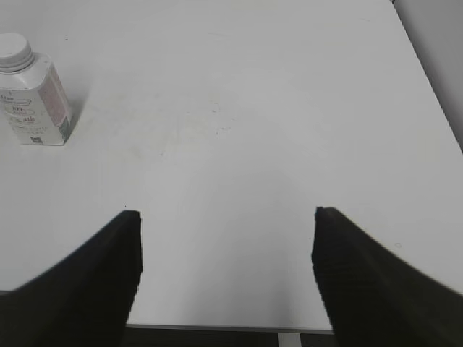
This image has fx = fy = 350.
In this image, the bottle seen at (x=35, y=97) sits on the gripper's left.
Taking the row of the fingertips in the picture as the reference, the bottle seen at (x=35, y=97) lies above it.
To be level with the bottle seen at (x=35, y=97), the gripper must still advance 266 millimeters.
